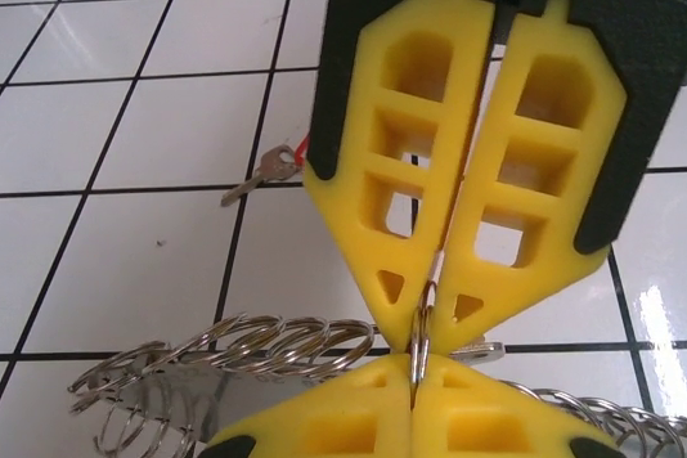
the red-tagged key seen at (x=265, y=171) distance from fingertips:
23.5 centimeters.
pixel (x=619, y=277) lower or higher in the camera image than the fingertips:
Higher.
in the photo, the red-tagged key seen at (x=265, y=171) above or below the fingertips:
Above.
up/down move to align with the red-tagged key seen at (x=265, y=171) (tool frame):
5.1 centimeters down.
